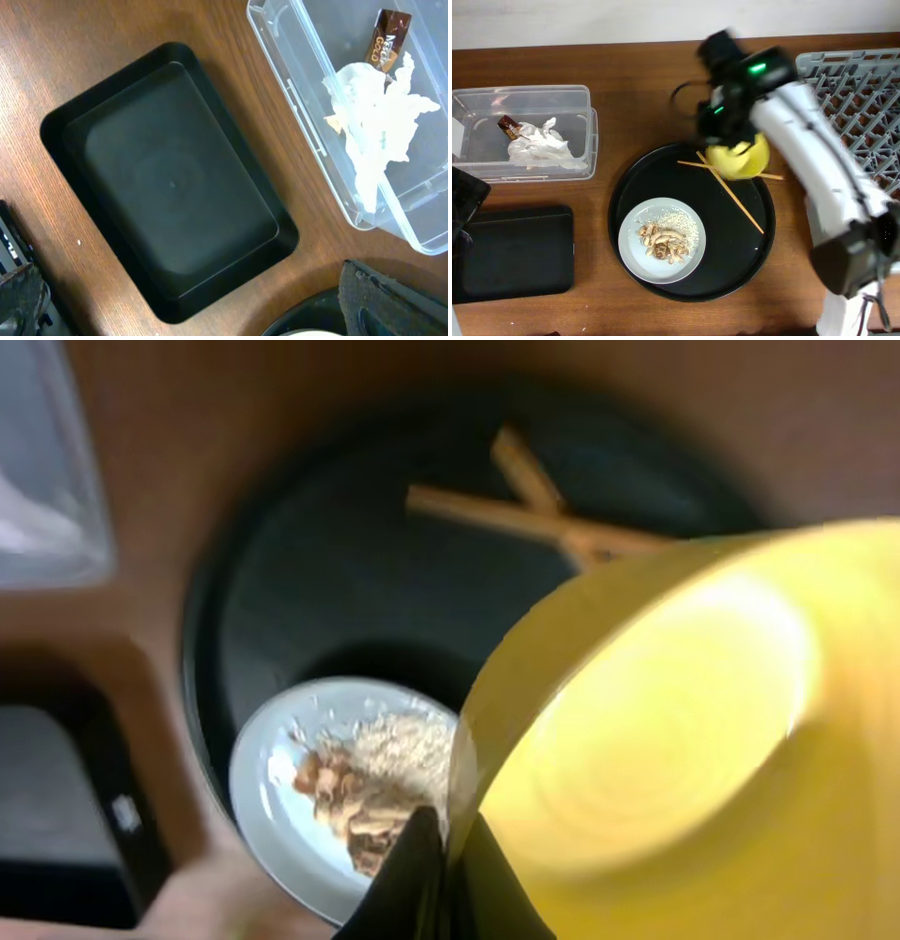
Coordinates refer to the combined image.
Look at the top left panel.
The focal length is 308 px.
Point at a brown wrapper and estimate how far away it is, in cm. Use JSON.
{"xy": [388, 42], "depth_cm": 35.6}
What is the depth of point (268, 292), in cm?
38.5
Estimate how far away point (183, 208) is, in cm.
37.0
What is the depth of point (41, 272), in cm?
36.2
